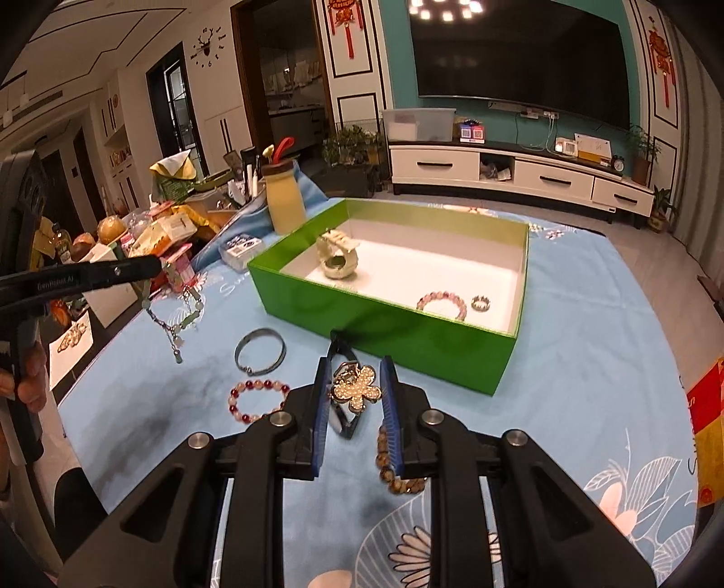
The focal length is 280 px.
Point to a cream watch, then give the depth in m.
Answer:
(337,259), 0.375 m

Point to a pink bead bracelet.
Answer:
(441, 305)

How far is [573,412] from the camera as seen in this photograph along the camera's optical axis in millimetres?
173

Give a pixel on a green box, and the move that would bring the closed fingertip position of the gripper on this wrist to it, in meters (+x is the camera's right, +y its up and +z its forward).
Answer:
(362, 329), offset (0.003, 0.006, 0.119)

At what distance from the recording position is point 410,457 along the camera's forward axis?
0.205 feet

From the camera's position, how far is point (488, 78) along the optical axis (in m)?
1.327

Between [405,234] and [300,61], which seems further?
[300,61]

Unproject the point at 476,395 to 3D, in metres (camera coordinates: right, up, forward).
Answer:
(0.102, -0.087, 0.213)

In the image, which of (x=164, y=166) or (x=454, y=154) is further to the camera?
(x=454, y=154)

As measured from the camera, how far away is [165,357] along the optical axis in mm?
292

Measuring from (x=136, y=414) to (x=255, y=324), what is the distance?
19.2 cm

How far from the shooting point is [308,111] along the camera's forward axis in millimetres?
3181

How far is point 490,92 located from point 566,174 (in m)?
0.761

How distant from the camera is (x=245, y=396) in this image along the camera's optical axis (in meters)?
0.241

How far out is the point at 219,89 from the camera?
1.997 m

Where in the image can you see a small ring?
(480, 302)

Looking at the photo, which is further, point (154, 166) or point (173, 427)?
point (154, 166)

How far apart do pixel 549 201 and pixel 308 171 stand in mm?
2475

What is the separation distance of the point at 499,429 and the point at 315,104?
4.383 meters

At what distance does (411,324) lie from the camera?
0.688 ft

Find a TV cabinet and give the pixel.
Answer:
(520, 176)

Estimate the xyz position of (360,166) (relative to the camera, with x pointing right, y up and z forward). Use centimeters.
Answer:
(1.9, 90.4, 183.3)

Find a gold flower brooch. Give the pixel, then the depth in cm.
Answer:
[354, 388], 11.5 cm
